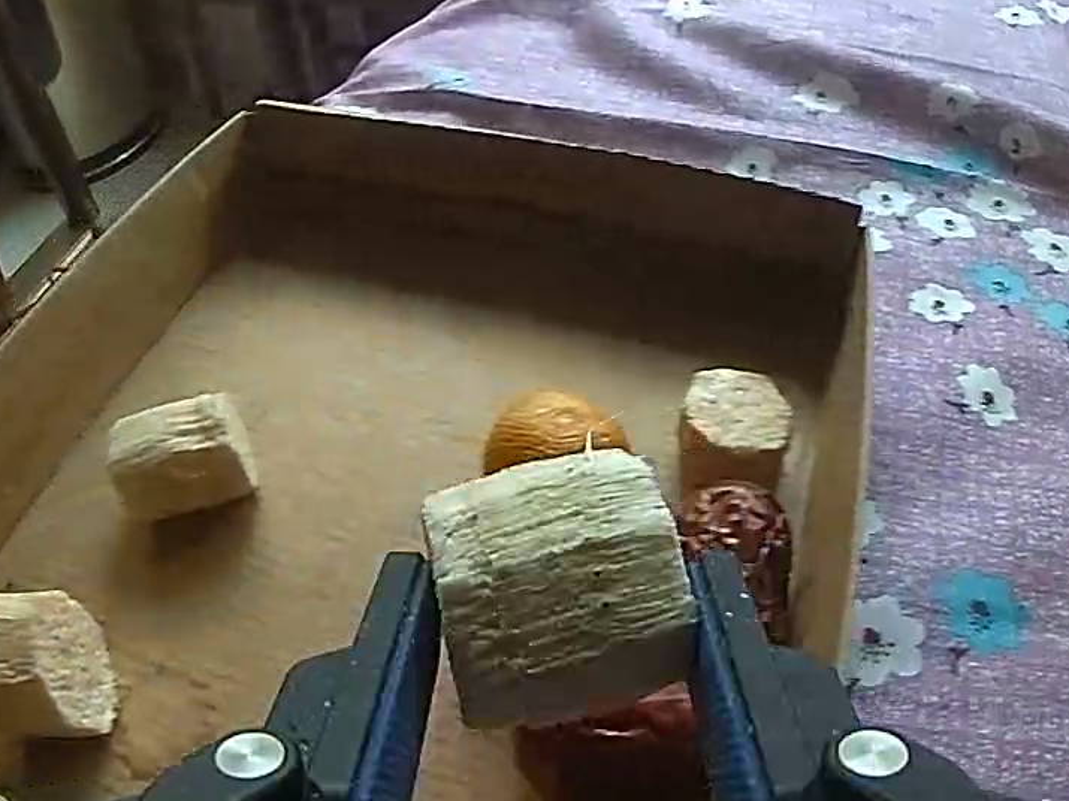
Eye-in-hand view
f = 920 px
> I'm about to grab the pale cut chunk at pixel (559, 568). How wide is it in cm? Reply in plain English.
A grasp on the pale cut chunk at pixel (559, 568) requires a jaw opening of about 3 centimetres.
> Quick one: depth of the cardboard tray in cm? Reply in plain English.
In camera coordinates, the cardboard tray has a depth of 29 centimetres.
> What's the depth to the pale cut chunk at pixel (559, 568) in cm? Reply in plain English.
Along the camera's viewing axis, the pale cut chunk at pixel (559, 568) is 11 centimetres out.
